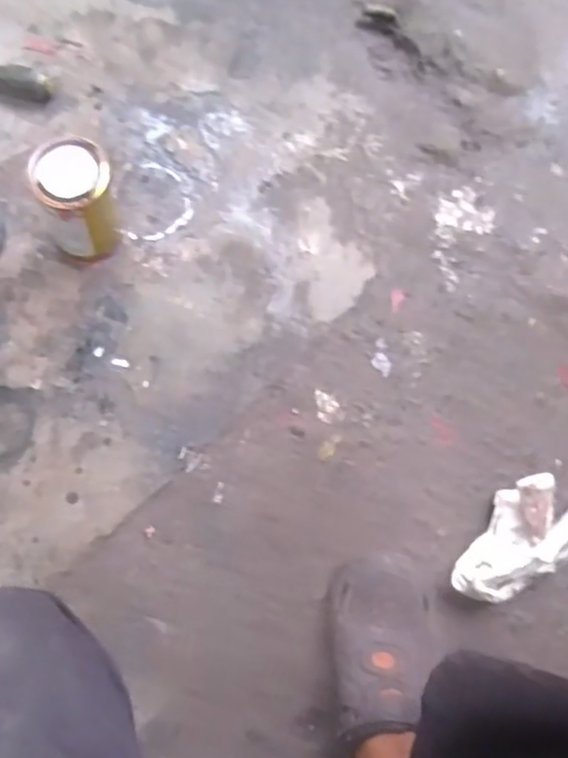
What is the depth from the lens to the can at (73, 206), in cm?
65.0
